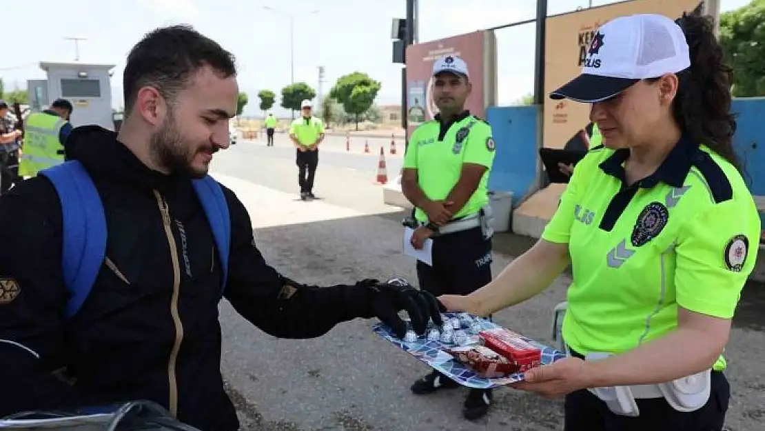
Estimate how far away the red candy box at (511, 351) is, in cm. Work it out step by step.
Edge pixels: (488, 329), (537, 366)
Actual span ≈ 16.0 cm
Span in pixels = √((537 - 488)² + (366 - 329)²) = 61 px
Focal length ≈ 620 px
Distance from the camera = focal length × actual span / span in pixels = 620 × 16.0 / 61 = 162.6 cm
